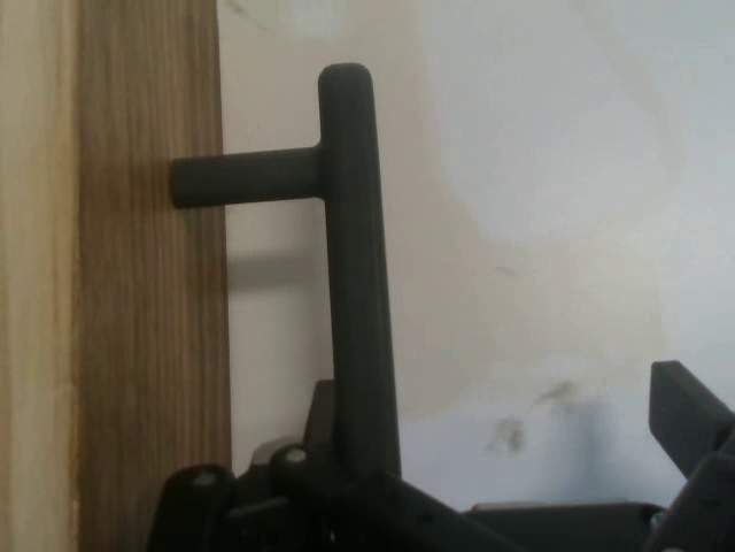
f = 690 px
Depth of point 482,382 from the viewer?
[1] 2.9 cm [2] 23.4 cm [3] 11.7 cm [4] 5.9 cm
[2]
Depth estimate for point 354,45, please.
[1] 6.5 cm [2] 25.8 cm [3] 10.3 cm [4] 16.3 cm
[2]
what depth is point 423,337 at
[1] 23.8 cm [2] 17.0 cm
[1]
